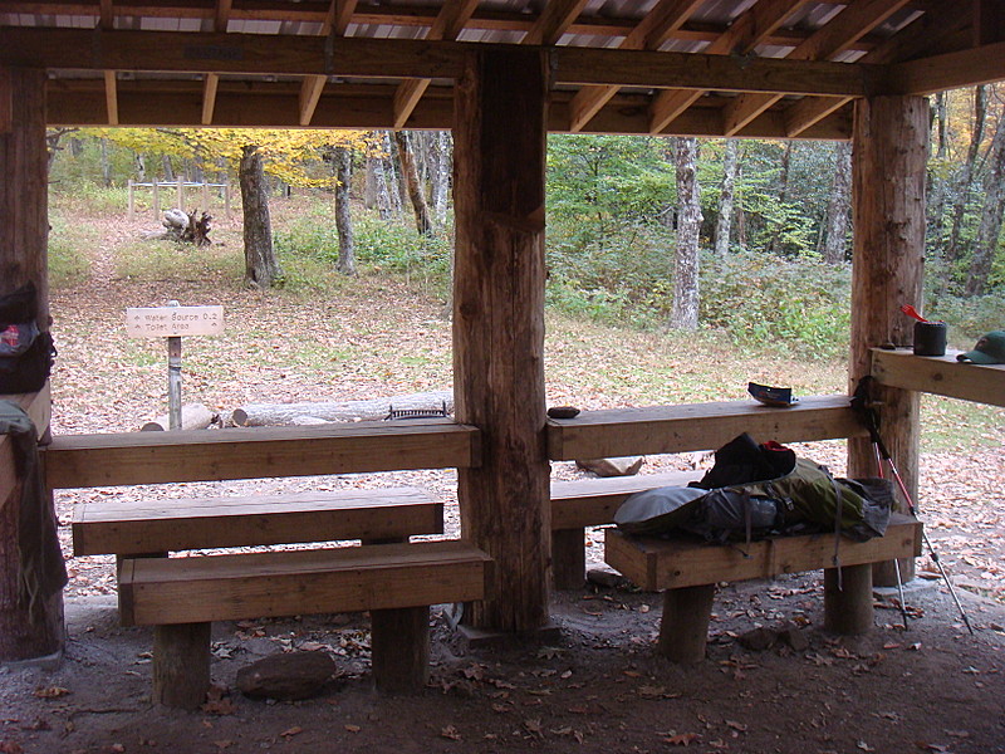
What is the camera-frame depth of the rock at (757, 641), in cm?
543.0
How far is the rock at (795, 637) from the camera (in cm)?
546.1
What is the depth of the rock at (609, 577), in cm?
663.7
